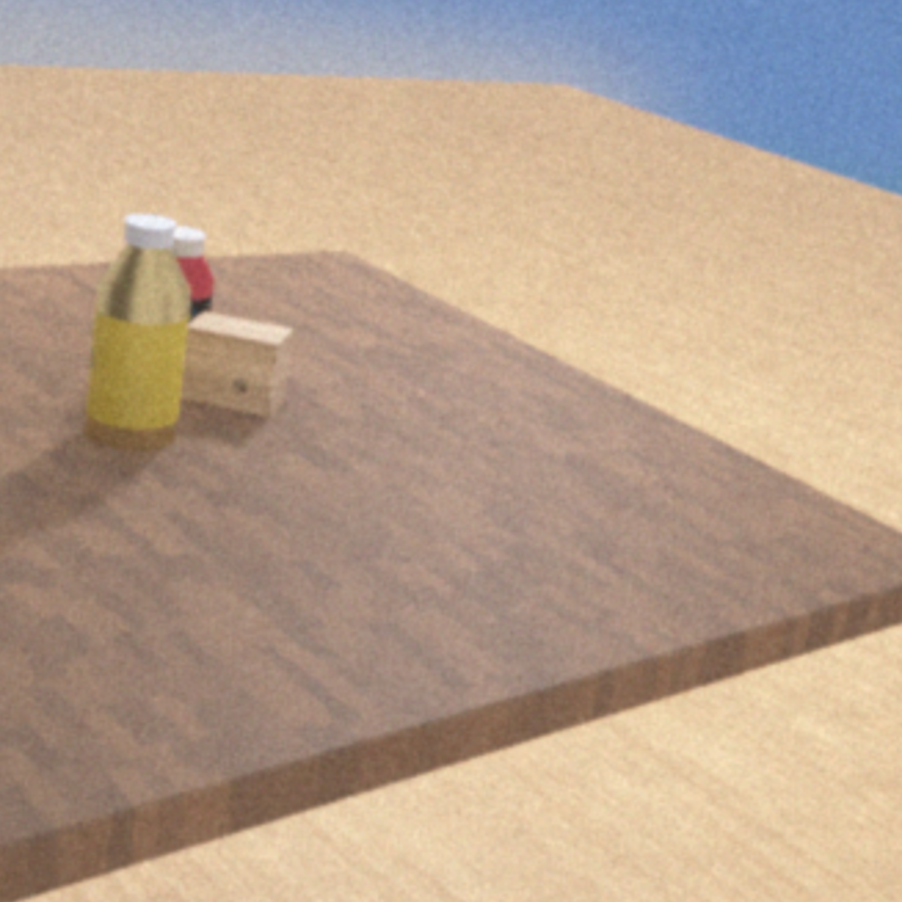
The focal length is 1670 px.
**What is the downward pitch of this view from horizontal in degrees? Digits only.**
21

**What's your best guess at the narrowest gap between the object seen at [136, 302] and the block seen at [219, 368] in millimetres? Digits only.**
48

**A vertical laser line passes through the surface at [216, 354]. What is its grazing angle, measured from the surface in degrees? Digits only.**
0

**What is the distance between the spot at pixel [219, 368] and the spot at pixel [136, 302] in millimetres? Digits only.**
128

